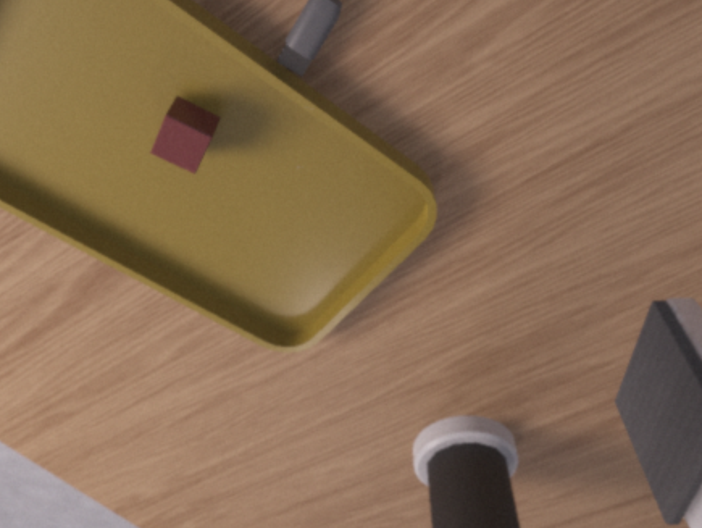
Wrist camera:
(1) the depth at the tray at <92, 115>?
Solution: 37.9 cm
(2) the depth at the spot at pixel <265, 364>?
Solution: 50.8 cm
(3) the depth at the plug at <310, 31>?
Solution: 33.5 cm
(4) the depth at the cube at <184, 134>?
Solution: 35.5 cm
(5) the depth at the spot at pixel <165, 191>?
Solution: 40.9 cm
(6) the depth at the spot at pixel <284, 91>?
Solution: 35.0 cm
